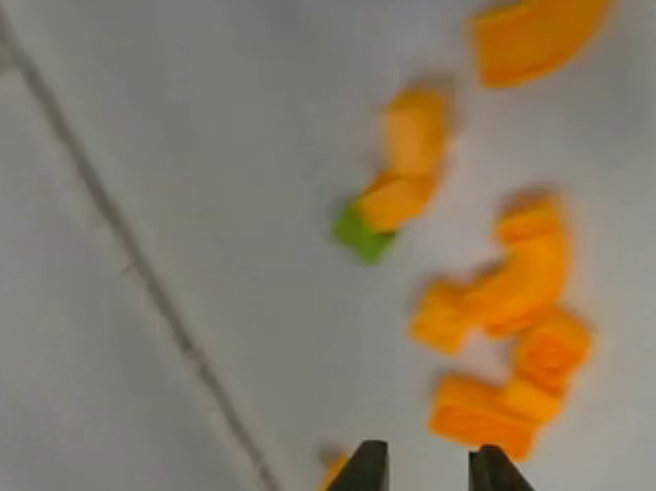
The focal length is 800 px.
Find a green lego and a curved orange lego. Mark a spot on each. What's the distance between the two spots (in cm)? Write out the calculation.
Green lego: at (371, 245), depth ≈ 21.9 cm
Curved orange lego: at (524, 41), depth ≈ 17.6 cm
Difference across the image ≈ 5.4 cm
Depth difference = 21.9 − 17.6 = 4.3 cm
Distance = √(difference across the image² + depth difference²) = √(5.4² + 4.3²) = 6.9 cm
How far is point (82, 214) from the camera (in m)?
0.235
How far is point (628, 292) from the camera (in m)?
0.212
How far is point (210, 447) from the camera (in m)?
0.279
